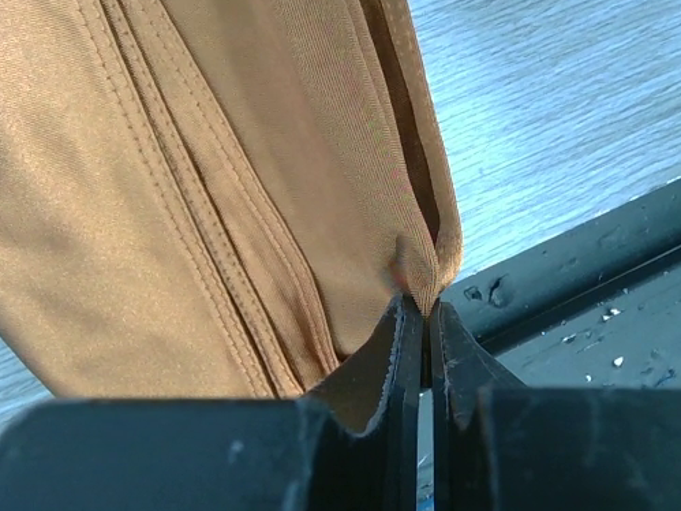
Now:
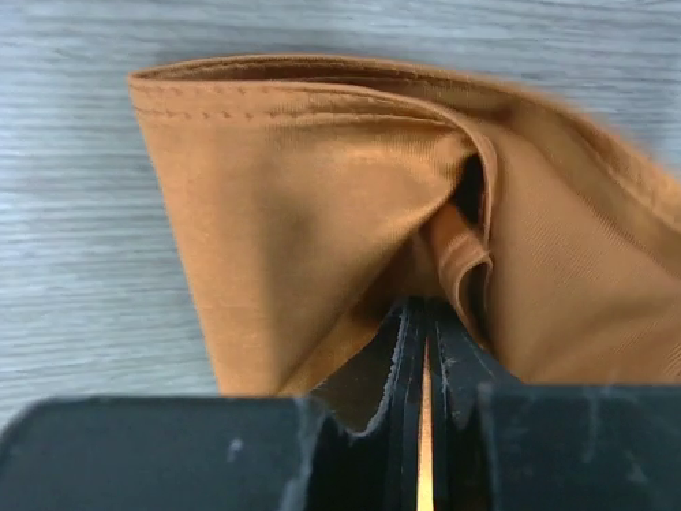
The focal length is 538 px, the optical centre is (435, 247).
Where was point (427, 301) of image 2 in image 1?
moved
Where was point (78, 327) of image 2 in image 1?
out of view
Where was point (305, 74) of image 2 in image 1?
out of view
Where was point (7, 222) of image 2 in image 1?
out of view
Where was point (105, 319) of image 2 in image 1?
out of view
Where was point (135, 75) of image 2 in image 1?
out of view
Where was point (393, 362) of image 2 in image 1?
on the gripper
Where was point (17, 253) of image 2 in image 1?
out of view
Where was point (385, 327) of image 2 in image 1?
on the gripper
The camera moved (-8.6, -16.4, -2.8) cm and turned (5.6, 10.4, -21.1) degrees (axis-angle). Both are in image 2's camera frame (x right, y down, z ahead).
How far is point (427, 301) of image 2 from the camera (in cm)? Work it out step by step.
Match in image 1: it moved, so can't triangulate
Depth: about 14.1 cm
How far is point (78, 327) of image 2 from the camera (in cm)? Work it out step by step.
Match in image 1: out of view, so can't triangulate
Depth: about 12.6 cm
